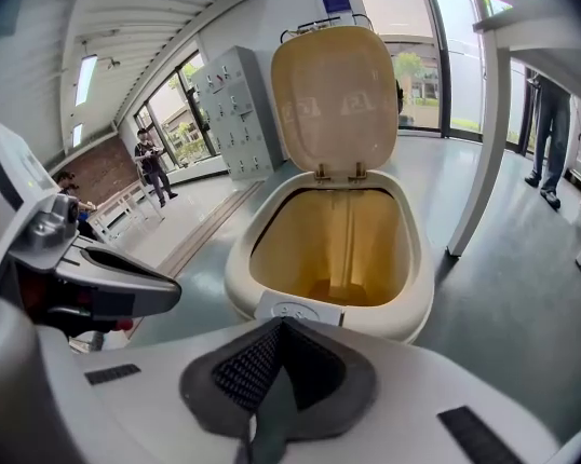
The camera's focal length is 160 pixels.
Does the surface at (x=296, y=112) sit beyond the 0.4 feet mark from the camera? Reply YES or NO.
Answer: YES.
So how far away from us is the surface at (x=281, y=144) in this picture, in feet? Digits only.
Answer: 8.1
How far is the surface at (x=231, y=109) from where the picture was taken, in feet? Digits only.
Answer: 6.2
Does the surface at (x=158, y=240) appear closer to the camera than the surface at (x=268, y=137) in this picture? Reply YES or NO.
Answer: YES.
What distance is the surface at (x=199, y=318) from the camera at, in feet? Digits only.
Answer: 1.9
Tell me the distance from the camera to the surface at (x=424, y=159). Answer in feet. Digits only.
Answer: 4.1
